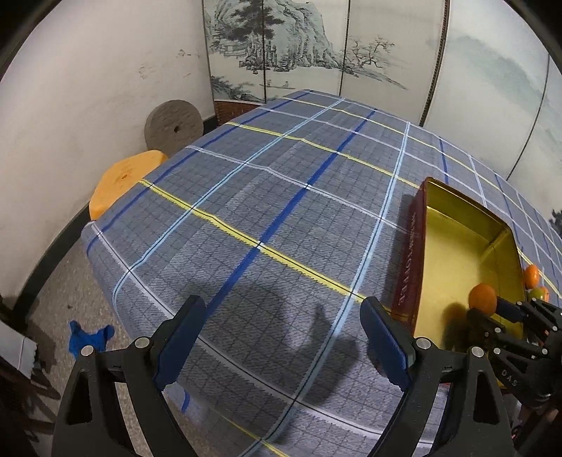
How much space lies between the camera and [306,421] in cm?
12.1

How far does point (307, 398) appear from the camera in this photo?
13.4 centimetres

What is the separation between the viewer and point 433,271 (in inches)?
7.83

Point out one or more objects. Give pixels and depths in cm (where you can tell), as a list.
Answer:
- round orange fruit (483, 298)
- greenish fruit (536, 294)
- small orange tangerine (531, 275)
- orange flat round cushion (123, 179): 55.7 cm
- dark red outer wall (409, 267): 17.6 cm

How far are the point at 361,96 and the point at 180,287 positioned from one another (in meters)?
1.113

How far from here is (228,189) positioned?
27.1 cm

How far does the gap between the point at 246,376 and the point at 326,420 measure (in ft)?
0.244

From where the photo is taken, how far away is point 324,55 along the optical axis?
0.816m

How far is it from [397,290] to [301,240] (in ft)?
0.367

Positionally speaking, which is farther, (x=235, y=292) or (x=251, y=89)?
(x=251, y=89)

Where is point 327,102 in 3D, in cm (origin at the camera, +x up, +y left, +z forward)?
(37.3, -12.6, 50.1)

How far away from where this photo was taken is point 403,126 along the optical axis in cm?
44.4

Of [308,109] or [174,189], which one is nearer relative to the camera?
[174,189]

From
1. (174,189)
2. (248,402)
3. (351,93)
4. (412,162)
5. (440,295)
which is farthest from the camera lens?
(351,93)

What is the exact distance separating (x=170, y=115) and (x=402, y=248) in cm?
152.8

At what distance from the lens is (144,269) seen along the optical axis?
0.651 feet

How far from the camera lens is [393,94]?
707mm

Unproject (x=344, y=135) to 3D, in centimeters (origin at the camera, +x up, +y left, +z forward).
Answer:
(19.8, -12.3, 37.4)
